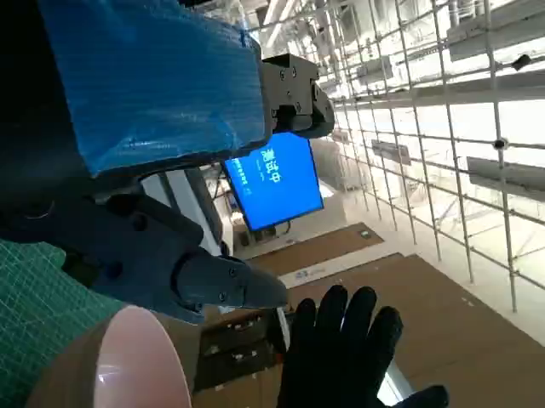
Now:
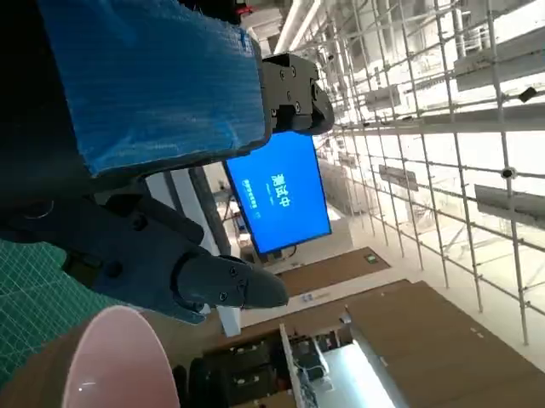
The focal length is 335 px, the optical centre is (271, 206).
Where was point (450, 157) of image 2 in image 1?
[442, 130]
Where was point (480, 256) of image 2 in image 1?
[472, 228]
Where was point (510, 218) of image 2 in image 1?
[501, 190]
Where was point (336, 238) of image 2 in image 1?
[330, 214]
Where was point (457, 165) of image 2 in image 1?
[450, 137]
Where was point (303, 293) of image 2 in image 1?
[298, 270]
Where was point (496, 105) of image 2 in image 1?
[489, 75]
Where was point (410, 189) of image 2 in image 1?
[402, 163]
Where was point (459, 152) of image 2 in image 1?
[451, 124]
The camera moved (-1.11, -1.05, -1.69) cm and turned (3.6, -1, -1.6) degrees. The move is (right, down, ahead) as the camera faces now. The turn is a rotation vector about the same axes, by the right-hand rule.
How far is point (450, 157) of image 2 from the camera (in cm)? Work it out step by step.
Match in image 1: (442, 130)
Lens distortion: small
Corrected for the turn = (442, 130) rotated by (-3.6, 1, 1.6) degrees = (449, 156)
Parallax in x = 449 - 450 = -1 px, too small to triangulate
Depth by eye ≈ 343.1 cm
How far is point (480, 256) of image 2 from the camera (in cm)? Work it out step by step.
Match in image 1: (472, 228)
Lens distortion: small
Corrected for the turn = (472, 228) rotated by (-3.6, 1, 1.6) degrees = (480, 255)
Parallax in y = 255 - 256 = -1 px, too small to triangulate
Depth by eye ≈ 334.1 cm
